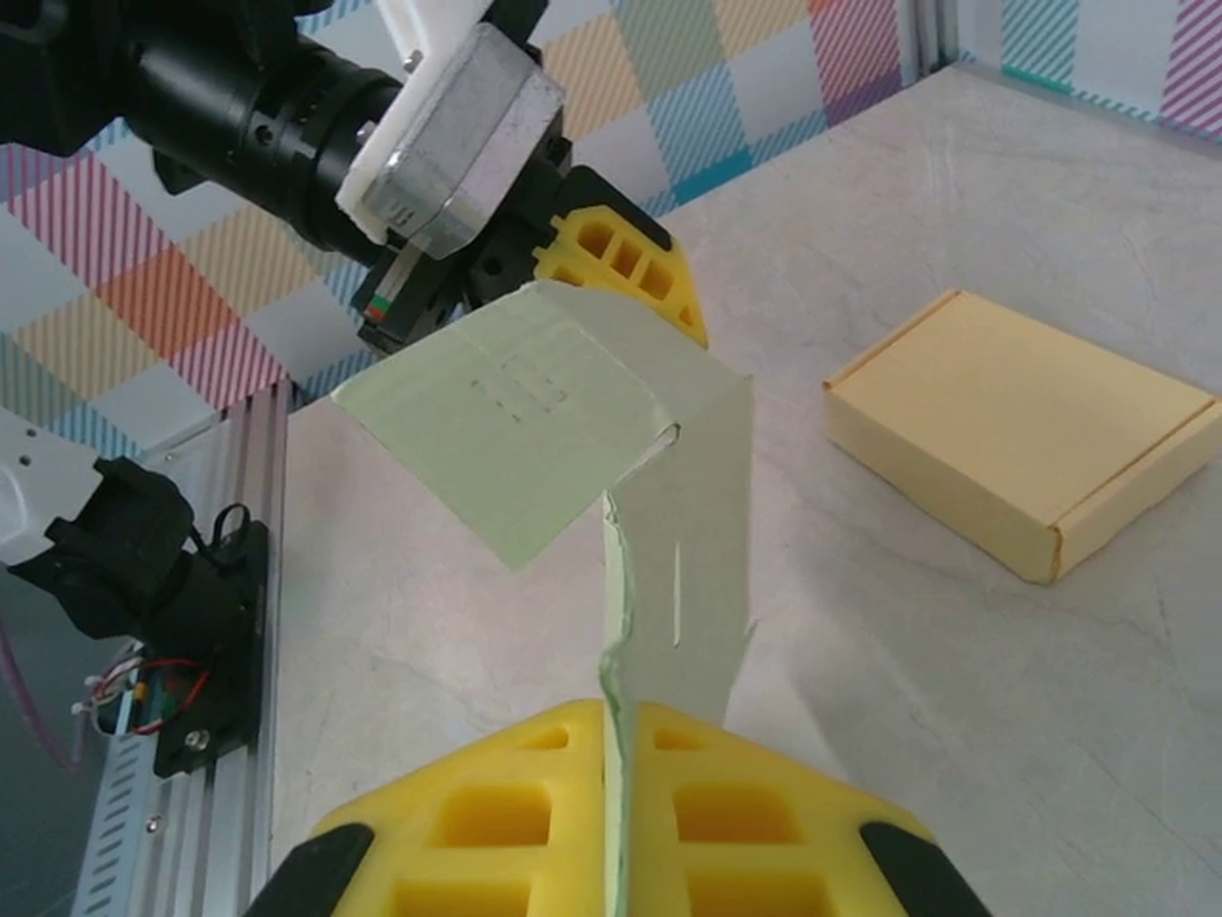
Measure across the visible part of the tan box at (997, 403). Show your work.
Real span ≈ 15.3 cm
Edges: (894, 333), (1148, 507)
Span in pixels = sqrt((1148 - 894)^2 + (507 - 333)^2) = 308 px
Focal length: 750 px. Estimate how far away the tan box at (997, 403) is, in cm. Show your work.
Depth = focal length * real span / span in pixels = 750 * 15.3 / 308 = 37.3 cm
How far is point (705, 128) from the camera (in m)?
0.734
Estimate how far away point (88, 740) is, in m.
0.512
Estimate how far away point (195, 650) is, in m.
0.494
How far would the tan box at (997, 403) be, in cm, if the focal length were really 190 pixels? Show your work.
Depth = focal length * real span / span in pixels = 190 * 15.3 / 308 = 9.4 cm
